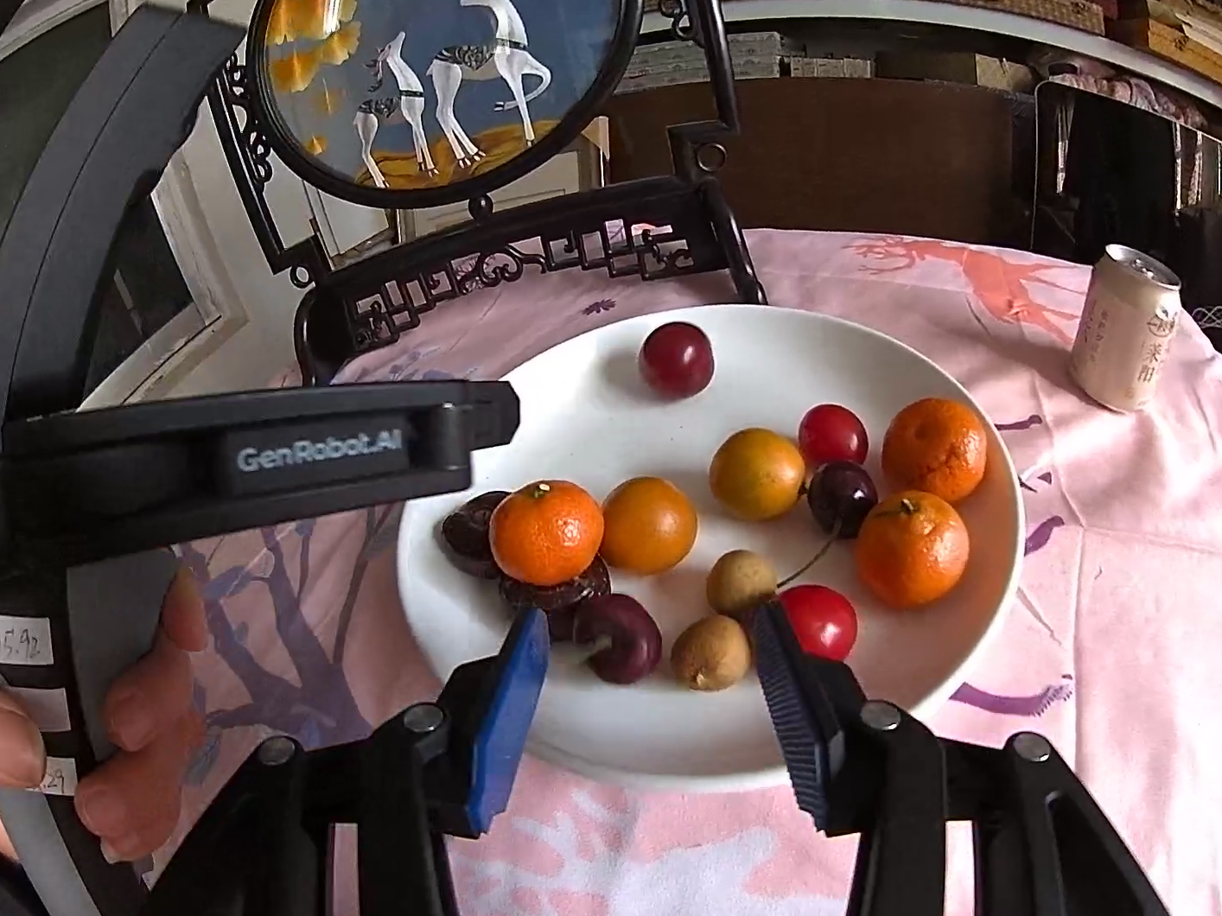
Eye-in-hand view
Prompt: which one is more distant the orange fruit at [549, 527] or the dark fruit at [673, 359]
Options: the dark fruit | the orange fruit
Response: the dark fruit

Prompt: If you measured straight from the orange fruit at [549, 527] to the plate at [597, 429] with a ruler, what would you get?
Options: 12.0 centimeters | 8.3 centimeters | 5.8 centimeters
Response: 12.0 centimeters

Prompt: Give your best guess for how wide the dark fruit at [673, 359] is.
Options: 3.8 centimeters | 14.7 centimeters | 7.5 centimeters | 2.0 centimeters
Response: 3.8 centimeters

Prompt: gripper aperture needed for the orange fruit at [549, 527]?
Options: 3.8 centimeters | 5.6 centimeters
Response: 3.8 centimeters

